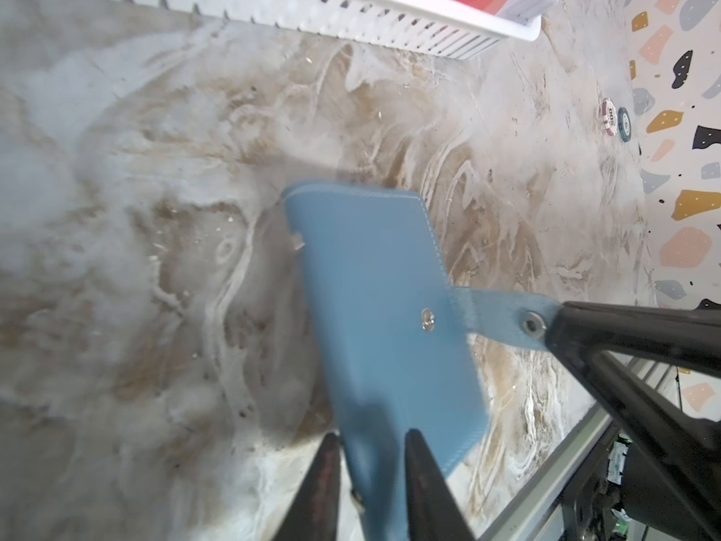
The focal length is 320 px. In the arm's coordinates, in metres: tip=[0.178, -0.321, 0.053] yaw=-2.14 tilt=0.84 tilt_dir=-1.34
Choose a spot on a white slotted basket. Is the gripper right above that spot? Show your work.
White slotted basket: pixel (389, 3)
Going straight down, the gripper lands at: (370, 456)
Offset right in the image ~ 0.008 m
Offset up in the image ~ 0.142 m
Image right, in the arm's axes = (cos(yaw), sin(yaw)) = (cos(-2.14), sin(-2.14)) = (-0.539, -0.842)
Image up, in the arm's axes = (-sin(yaw), cos(yaw)) = (0.842, -0.539)
Move = offset right * image right + offset up * image up = 0.008 * (-0.539, -0.842) + 0.142 * (0.842, -0.539) = (0.115, -0.083) m
New position = tip + move = (0.178, -0.321) + (0.115, -0.083) = (0.293, -0.404) m
Length of the move = sqrt(0.115**2 + (-0.083)**2) = 0.142 m
Lined up (within 0.02 m)? 0.142 >= 0.02, so no
